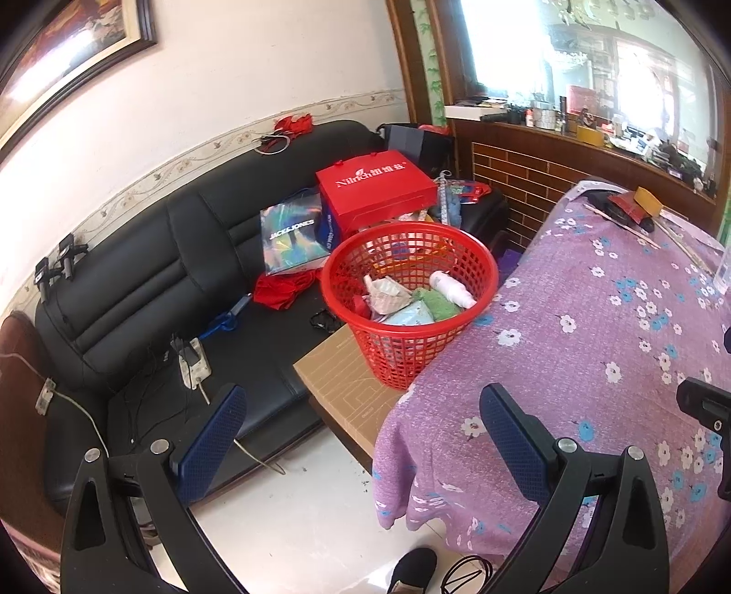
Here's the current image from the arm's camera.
> In this image, which is closer: pixel (330, 92) or pixel (172, 156)? Reply in plain English.
Pixel (172, 156) is nearer the lens.
> Let me check the distance from pixel (258, 421) to pixel (172, 156). (Unit: mm) Reply in plain English.
Approximately 1097 mm.
> dist pixel (330, 92) to pixel (392, 333) (mm)? Reply in plain English.
The distance is about 1436 mm.
